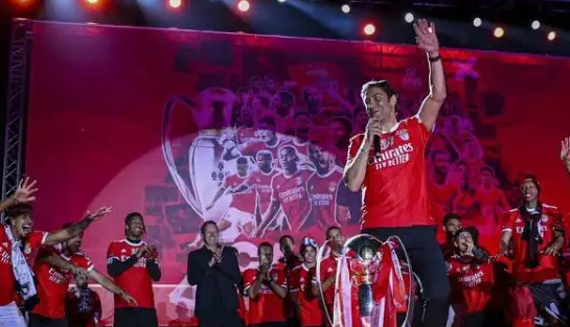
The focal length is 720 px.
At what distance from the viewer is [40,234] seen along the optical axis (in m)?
8.09

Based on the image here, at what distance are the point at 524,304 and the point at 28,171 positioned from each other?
759cm

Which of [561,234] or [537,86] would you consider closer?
[561,234]

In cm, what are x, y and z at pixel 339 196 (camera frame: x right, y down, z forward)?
(90, 56, 1199)

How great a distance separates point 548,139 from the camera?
12.8 meters

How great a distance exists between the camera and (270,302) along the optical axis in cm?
959

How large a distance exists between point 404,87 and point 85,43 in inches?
214

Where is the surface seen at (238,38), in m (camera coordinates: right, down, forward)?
(-0.78, -2.13, 12.46)

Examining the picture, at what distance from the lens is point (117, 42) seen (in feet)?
39.6

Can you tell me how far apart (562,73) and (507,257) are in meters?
5.48

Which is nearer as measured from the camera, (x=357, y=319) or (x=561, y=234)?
(x=357, y=319)

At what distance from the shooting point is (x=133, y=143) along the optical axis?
11686 millimetres

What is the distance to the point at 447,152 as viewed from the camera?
40.7ft

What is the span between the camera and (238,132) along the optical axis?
472 inches

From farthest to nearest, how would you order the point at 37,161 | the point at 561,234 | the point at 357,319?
the point at 37,161 > the point at 561,234 > the point at 357,319

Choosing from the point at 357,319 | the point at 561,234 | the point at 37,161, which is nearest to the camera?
the point at 357,319

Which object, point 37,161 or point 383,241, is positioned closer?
point 383,241

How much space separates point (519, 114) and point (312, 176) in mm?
3928

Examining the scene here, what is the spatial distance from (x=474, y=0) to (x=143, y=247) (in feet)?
24.4

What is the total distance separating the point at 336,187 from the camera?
12.0 meters

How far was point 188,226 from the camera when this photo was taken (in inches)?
453

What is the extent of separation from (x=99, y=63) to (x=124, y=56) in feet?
1.37

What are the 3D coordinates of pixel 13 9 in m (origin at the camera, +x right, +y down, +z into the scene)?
(-4.47, -2.51, 12.05)
